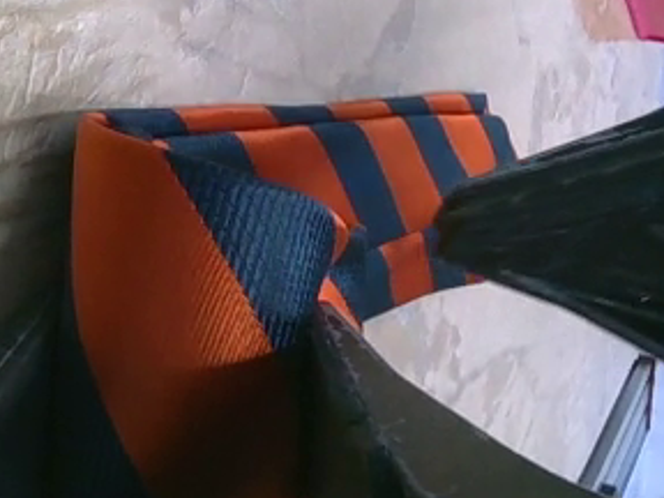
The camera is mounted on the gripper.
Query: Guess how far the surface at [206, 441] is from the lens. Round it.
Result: 12 centimetres
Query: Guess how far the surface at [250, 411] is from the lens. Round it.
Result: 12 centimetres
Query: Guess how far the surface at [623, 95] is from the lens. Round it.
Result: 60 centimetres
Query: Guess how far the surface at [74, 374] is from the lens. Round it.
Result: 12 centimetres
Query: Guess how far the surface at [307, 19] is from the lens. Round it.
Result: 21 centimetres
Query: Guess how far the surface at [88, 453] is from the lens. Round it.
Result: 12 centimetres
